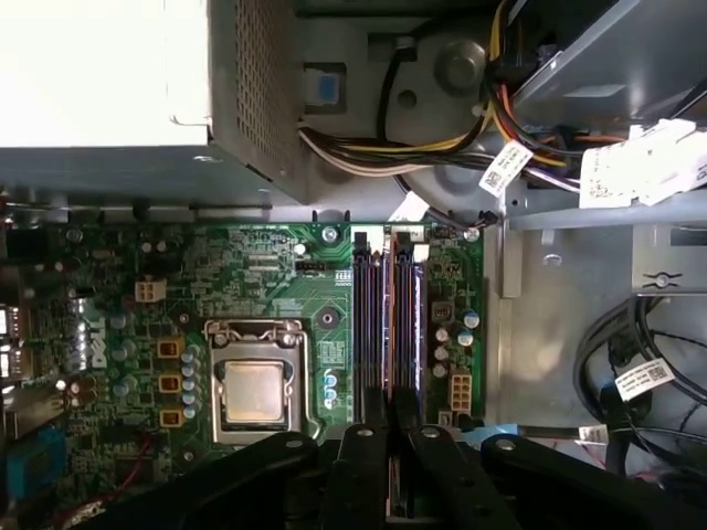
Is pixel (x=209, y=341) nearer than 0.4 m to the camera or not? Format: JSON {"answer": true}
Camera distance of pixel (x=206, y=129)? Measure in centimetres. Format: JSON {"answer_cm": 8}
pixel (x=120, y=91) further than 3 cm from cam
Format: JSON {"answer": true}
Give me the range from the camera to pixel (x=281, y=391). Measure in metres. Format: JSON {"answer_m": 0.23}
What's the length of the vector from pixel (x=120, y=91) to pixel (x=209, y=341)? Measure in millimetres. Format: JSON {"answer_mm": 165}
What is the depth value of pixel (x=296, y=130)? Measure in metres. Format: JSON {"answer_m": 0.20}
